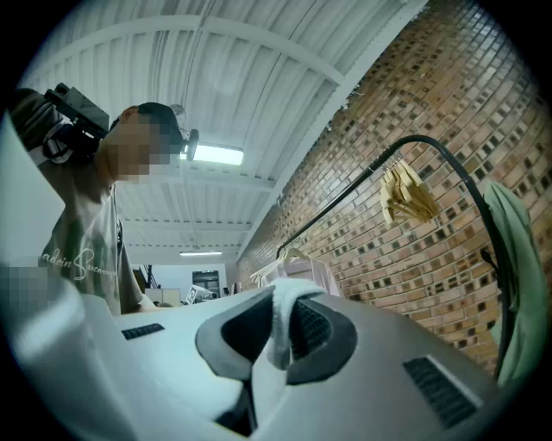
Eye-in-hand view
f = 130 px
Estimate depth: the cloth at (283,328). I'd estimate 0.08 m.
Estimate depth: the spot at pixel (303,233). I'd estimate 1.35 m.
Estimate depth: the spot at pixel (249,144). I'd estimate 1.53 m.
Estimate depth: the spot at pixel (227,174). I'd estimate 1.82 m.
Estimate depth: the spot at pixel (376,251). I'd estimate 0.68 m.
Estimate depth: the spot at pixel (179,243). I'd estimate 3.42 m.
